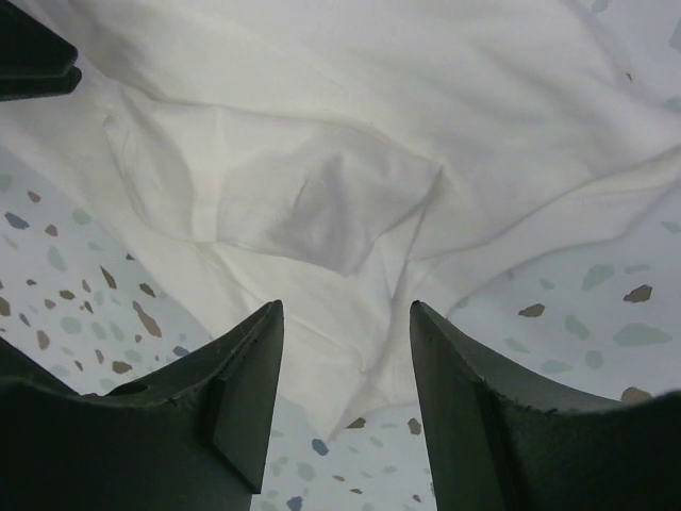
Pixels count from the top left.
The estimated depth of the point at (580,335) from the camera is twenty-two centimetres.
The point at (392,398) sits twenty-six centimetres from the camera.
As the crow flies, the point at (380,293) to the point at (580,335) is eleven centimetres.
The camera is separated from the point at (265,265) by twenty-four centimetres.
